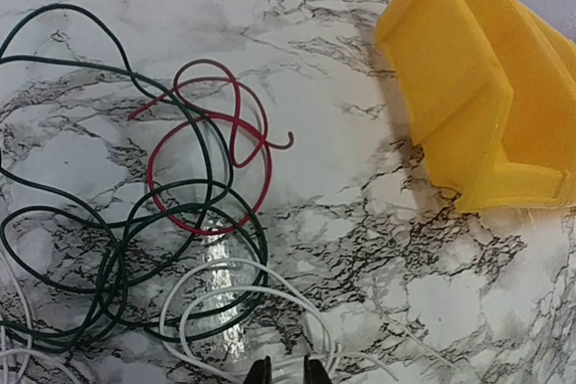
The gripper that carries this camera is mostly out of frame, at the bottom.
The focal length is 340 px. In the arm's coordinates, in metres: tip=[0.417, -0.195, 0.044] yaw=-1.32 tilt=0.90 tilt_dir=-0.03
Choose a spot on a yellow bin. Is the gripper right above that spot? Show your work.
Yellow bin: pixel (501, 90)
Where the gripper would land: (258, 366)
Error right in the image: about 0.093 m
Error up in the image: about 0.107 m
Image right, in the arm's axes = (cos(yaw), sin(yaw)) = (cos(-1.32), sin(-1.32)) = (0.248, -0.969)
Image up, in the arm's axes = (-sin(yaw), cos(yaw)) = (0.969, 0.248)
Move = error right * image right + error up * image up = 0.093 * (0.248, -0.969) + 0.107 * (0.969, 0.248) = (0.127, -0.064) m
Target = tip + move = (0.417, -0.195) + (0.127, -0.064) = (0.544, -0.259) m
Length of the move = sqrt(0.127^2 + (-0.064)^2) = 0.142 m
Lined up (within 0.02 m)? 0.142 >= 0.02, so no
